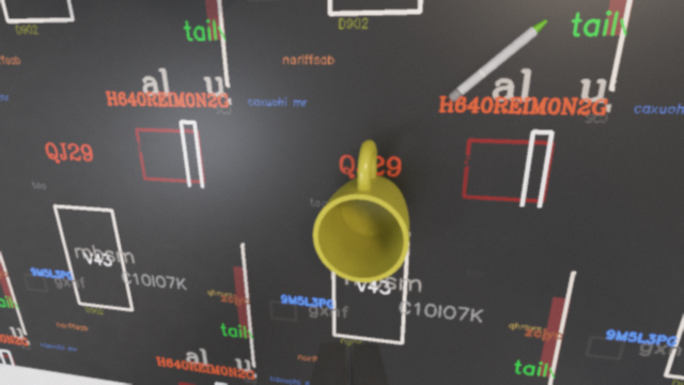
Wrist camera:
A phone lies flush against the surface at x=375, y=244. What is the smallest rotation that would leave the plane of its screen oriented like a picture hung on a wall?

8°

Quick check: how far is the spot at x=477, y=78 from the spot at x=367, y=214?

14.5 centimeters

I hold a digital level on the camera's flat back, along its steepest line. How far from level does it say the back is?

22°

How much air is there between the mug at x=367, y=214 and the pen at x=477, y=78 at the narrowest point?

6.9 centimeters

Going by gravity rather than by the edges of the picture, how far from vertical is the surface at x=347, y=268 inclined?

2°

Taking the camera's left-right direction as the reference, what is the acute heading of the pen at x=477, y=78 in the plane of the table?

42°

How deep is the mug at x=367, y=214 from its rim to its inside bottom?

6.6 centimeters

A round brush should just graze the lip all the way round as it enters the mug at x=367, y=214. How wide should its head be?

6.5 centimeters

